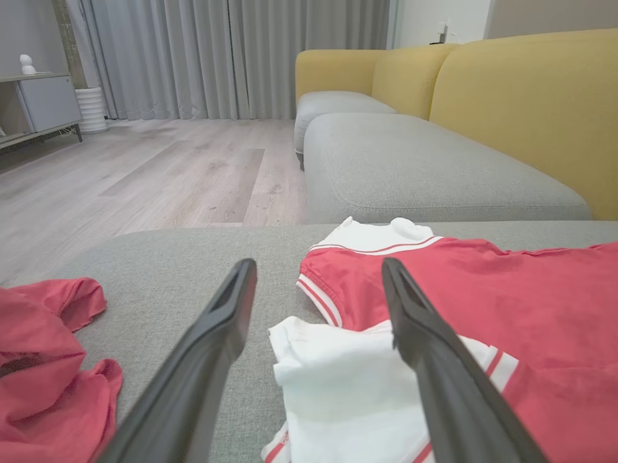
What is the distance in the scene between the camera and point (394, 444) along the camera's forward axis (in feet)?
0.521

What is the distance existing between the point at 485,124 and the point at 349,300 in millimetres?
1115

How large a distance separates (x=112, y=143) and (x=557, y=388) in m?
3.012

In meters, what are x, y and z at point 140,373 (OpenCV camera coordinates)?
(-0.119, 0.100, 0.218)

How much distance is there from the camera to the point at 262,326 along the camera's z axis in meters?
0.253

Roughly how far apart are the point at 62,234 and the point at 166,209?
15.25 inches

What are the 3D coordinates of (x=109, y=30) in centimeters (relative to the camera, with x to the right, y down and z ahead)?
(-196.1, -198.5, 313.7)

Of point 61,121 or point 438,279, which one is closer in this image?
point 438,279

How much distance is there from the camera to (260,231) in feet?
1.404

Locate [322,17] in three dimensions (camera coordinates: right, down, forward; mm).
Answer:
(135, -2142, 3182)

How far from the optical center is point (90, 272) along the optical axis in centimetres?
34.9

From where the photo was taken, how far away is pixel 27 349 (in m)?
0.177

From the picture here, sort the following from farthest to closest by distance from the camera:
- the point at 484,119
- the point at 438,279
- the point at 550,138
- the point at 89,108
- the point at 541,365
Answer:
1. the point at 89,108
2. the point at 484,119
3. the point at 550,138
4. the point at 438,279
5. the point at 541,365

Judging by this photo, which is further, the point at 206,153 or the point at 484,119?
the point at 206,153

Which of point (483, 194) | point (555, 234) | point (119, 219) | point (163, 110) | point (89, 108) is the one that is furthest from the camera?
point (163, 110)

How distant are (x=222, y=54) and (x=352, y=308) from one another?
145.66 inches

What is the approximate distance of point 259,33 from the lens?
3220 mm

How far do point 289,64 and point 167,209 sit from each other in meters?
2.605

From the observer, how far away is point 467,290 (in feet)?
0.897

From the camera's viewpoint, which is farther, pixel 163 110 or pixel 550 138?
pixel 163 110

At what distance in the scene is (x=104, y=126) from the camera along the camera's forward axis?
289.8 cm

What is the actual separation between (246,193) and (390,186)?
104.8 cm

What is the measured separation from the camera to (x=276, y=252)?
364 mm
